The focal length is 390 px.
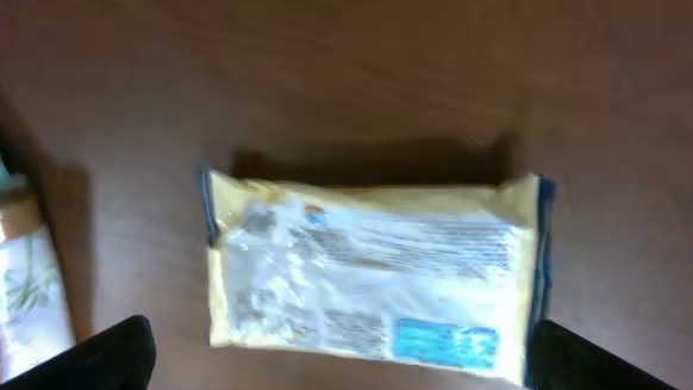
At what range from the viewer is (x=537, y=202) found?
19.0 cm

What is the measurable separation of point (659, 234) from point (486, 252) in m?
0.107

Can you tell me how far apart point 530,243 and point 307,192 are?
0.381ft

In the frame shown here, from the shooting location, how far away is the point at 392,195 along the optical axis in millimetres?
206

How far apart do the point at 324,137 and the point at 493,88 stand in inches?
4.05

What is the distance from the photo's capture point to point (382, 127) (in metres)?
0.236

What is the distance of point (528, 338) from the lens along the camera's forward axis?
0.205m

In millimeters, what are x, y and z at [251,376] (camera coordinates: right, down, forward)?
(-77, 148, 312)

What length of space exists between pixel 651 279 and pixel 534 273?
3.39 inches

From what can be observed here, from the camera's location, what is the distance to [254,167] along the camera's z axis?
263 millimetres

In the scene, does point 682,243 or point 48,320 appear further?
point 48,320

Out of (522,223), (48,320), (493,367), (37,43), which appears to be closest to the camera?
(522,223)

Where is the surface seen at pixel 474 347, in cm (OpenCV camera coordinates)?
(6.9, 8.3, 20.9)

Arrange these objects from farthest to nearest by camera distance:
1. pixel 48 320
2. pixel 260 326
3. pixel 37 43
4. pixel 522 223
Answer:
pixel 48 320, pixel 37 43, pixel 260 326, pixel 522 223

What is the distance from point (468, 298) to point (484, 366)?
43 mm

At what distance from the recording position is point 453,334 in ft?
0.689

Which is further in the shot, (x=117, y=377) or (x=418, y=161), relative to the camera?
(x=418, y=161)

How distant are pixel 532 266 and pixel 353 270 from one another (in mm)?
92

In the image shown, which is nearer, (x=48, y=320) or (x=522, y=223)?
(x=522, y=223)

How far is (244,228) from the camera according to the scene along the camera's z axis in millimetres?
225

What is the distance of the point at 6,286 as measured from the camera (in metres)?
0.298

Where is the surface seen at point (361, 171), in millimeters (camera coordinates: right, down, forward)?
(9, -15, 246)

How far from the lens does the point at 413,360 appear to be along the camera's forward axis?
22.1cm
